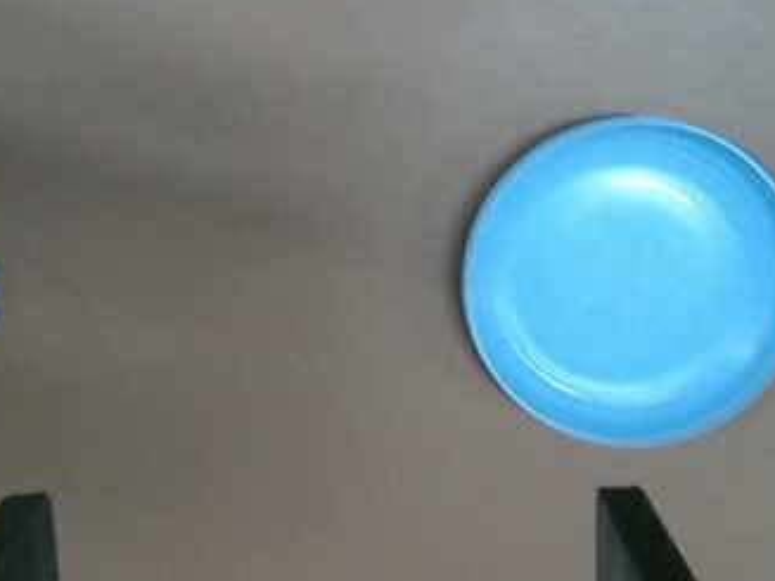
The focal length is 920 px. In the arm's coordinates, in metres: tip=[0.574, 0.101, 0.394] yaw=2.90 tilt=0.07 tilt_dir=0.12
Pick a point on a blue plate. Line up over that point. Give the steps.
Blue plate: at (633, 264)
Going straight down, the gripper lands at: (410, 173)
Offset right in the picture ≈ 0.134 m
Offset up in the picture ≈ -0.056 m
Picture right, in the arm's axes = (cos(yaw), sin(yaw)) = (cos(2.90), sin(2.90)) = (-0.971, 0.239)
Picture up, in the arm's axes = (-sin(yaw), cos(yaw)) = (-0.239, -0.971)
Move = offset right * picture right + offset up * picture up = 0.134 * (-0.971, 0.239) + (-0.056) * (-0.239, -0.971) = (-0.117, 0.086) m
Goal = tip + move = (0.574, 0.101) + (-0.117, 0.086) = (0.457, 0.187) m
Distance to move = sqrt((-0.117)^2 + 0.086^2) = 0.145 m
Lined up to begin with (within 0.02 m)? 0.145 >= 0.02, so no
